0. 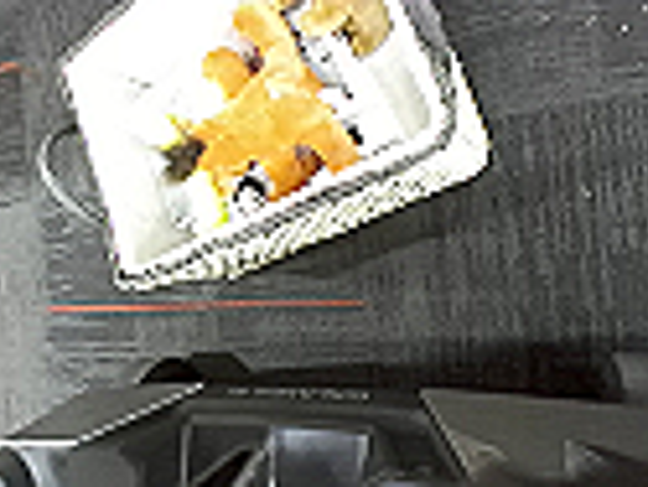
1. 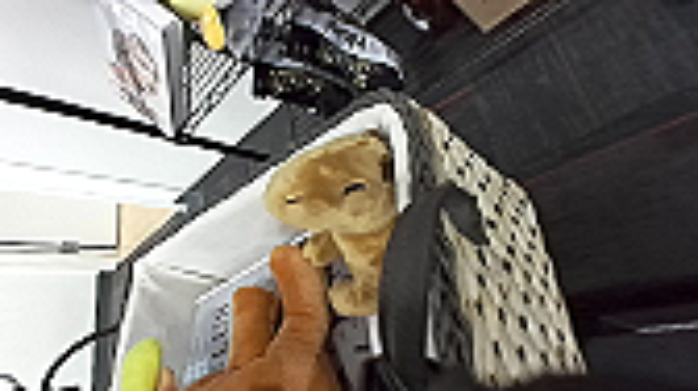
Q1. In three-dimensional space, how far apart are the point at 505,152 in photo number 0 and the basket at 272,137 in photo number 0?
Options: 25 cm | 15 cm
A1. 25 cm

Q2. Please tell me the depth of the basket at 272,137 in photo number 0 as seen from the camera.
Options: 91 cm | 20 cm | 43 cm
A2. 43 cm

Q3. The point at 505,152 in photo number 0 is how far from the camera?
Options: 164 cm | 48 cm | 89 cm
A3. 48 cm

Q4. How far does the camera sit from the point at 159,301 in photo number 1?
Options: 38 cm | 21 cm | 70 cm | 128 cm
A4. 38 cm

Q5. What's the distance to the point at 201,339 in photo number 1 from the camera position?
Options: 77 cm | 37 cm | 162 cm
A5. 37 cm

